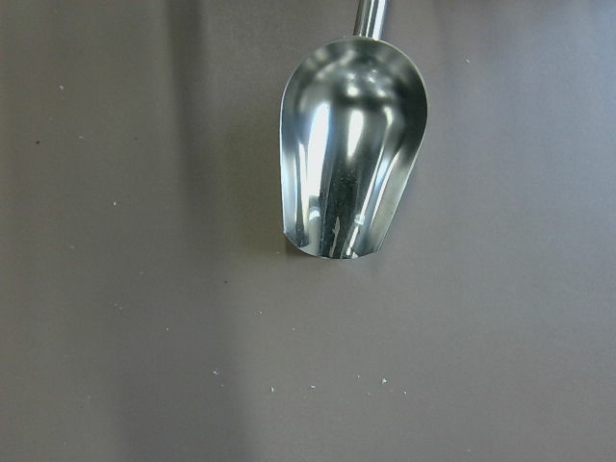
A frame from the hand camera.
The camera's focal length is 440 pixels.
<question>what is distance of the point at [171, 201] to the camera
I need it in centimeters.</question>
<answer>32.1</answer>
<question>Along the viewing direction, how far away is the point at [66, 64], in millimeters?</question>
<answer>322</answer>
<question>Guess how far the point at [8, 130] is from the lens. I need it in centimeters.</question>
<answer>31.8</answer>
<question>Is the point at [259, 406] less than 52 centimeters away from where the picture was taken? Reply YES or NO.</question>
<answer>YES</answer>
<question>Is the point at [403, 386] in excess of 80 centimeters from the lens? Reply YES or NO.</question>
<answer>NO</answer>
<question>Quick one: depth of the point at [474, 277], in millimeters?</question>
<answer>330</answer>
